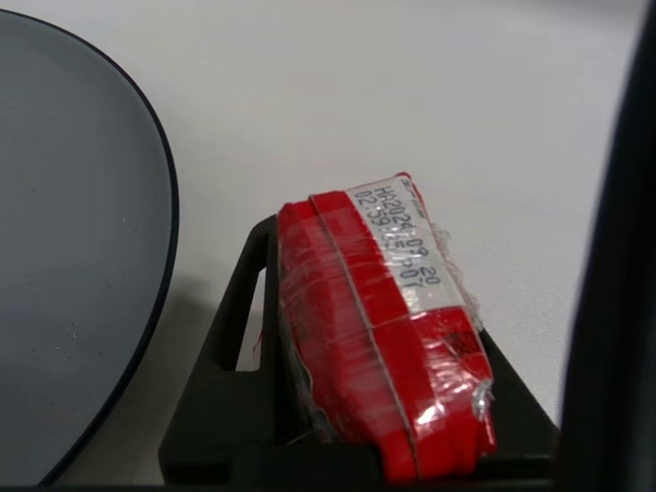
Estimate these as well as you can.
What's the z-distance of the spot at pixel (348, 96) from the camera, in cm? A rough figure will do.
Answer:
That's 21 cm.
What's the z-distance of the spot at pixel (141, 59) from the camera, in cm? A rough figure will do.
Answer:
That's 21 cm.
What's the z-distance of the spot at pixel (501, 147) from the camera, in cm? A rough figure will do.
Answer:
That's 20 cm.
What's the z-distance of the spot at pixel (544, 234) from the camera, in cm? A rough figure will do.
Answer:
That's 19 cm.
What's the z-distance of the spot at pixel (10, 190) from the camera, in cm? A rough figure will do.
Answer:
That's 17 cm.
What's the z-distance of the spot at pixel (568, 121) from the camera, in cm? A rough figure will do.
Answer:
That's 21 cm.
